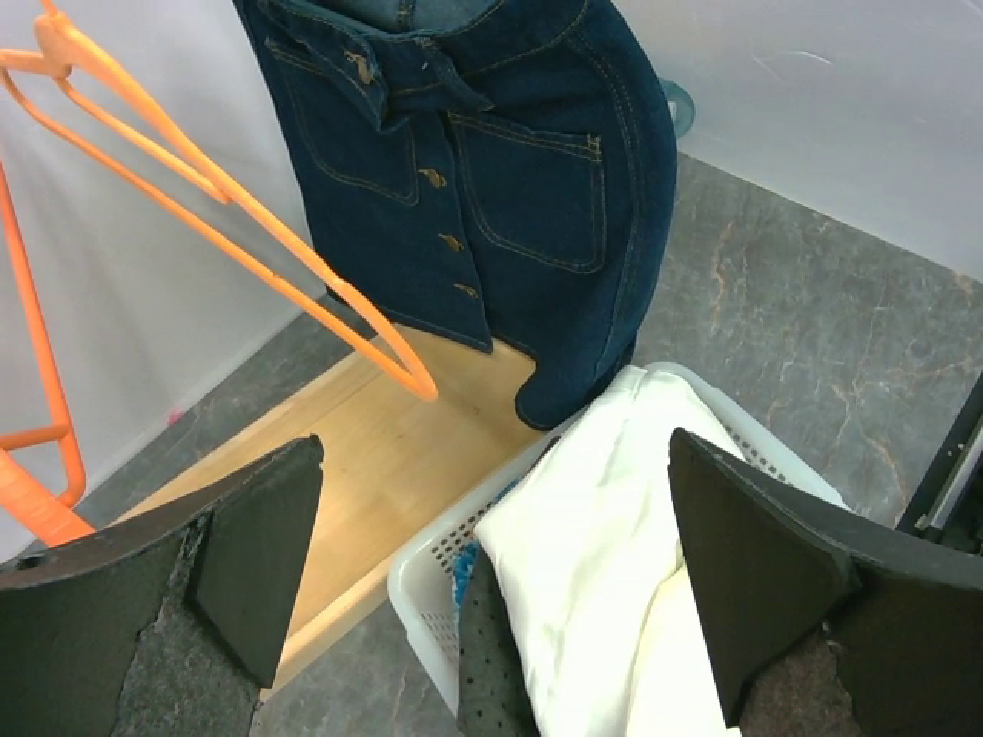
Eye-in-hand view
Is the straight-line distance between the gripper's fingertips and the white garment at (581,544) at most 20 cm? no
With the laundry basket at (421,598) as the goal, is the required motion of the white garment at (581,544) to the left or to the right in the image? left
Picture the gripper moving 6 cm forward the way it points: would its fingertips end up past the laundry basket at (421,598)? no
